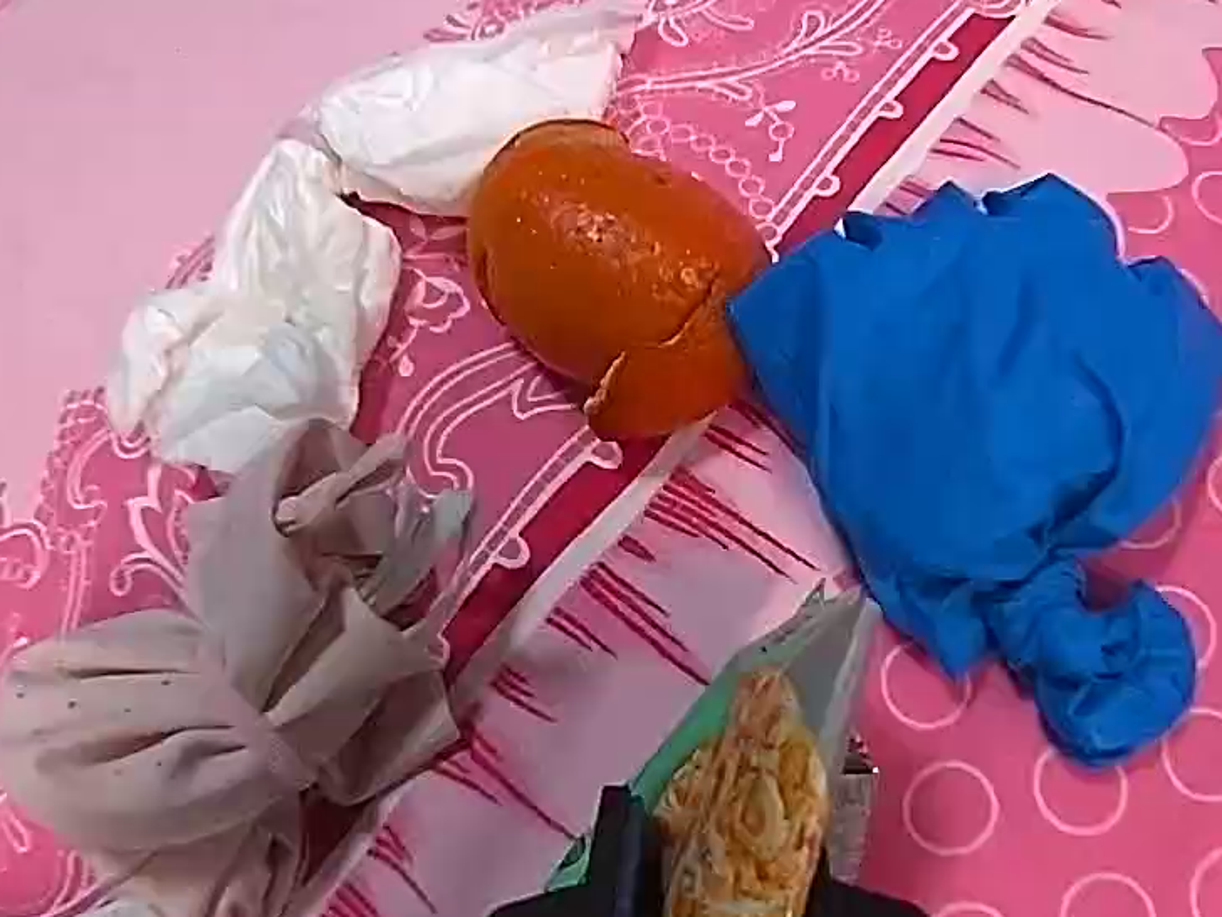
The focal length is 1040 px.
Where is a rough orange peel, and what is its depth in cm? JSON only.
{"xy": [615, 267], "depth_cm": 16.3}
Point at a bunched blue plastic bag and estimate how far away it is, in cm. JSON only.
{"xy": [994, 422], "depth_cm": 13.8}
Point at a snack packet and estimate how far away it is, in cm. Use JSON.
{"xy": [739, 889], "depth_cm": 9.8}
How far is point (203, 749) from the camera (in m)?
0.133
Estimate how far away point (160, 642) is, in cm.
14.2
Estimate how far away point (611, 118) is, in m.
0.214
